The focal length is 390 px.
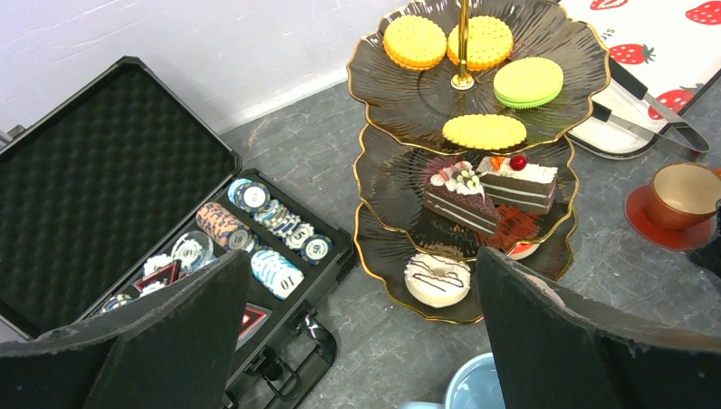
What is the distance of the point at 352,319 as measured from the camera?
0.453m

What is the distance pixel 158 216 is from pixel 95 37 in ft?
0.870

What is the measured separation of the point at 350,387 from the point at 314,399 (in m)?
0.040

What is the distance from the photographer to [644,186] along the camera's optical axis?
1.490 ft

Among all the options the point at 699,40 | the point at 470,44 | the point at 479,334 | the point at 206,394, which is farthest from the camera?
the point at 699,40

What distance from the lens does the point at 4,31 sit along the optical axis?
511 mm

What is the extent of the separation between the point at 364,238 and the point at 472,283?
0.435 ft

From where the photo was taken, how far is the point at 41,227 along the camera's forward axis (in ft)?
1.607

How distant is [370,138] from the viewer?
0.387 meters

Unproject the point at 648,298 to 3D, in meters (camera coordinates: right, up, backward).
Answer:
(0.295, -0.096, -0.390)

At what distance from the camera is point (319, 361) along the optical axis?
419 millimetres

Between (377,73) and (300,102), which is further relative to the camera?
(300,102)

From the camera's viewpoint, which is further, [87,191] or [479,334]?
[87,191]

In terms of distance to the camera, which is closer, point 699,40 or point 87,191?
point 87,191

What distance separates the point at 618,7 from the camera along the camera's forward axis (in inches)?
24.44

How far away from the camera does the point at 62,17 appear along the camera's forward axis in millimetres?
518

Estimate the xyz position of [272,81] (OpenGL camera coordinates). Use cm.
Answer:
(-15.2, 21.1, -67.6)

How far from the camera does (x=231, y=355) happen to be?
128 mm

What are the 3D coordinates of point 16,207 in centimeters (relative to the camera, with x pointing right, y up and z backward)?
(-42.2, -0.3, -48.3)

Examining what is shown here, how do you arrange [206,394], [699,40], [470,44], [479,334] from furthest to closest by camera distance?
[699,40]
[479,334]
[470,44]
[206,394]

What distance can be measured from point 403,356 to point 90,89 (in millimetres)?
511

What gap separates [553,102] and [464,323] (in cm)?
23.0

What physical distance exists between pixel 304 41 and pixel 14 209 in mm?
460
